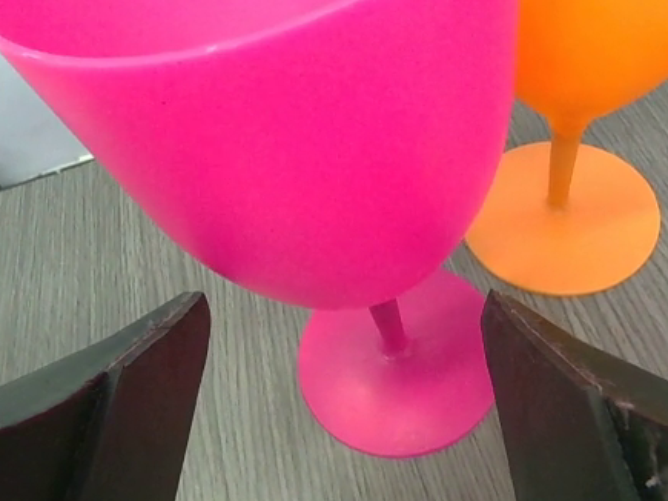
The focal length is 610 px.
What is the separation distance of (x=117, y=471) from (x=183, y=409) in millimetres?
35

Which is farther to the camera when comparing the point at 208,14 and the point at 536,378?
the point at 208,14

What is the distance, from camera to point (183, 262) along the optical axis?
265mm

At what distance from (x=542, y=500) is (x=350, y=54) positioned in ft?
0.28

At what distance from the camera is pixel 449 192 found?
0.10 meters

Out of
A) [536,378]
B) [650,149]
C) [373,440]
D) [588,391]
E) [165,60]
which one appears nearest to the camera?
[165,60]

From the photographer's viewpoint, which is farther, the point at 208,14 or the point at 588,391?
the point at 208,14

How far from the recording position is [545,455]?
0.10 m

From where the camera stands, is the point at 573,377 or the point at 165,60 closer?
the point at 165,60

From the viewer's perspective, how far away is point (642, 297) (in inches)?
8.22

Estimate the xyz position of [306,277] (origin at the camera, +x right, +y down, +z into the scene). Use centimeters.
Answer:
(-0.5, 0.5, 10.5)

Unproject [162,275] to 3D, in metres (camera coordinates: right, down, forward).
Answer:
(-0.074, 0.011, 0.264)

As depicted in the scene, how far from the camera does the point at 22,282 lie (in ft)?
0.92

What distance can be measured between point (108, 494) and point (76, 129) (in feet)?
0.18

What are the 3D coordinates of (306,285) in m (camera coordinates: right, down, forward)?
(-0.005, 0.006, 0.108)

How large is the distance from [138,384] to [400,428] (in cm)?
11.7

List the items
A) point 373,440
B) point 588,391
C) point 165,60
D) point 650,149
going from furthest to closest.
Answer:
1. point 650,149
2. point 373,440
3. point 588,391
4. point 165,60

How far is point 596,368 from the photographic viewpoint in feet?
0.31

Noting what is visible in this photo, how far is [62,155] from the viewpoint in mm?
386

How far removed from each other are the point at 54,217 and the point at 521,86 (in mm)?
239

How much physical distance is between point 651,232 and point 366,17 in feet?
0.64

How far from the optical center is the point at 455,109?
83mm

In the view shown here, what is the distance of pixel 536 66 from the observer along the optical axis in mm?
141
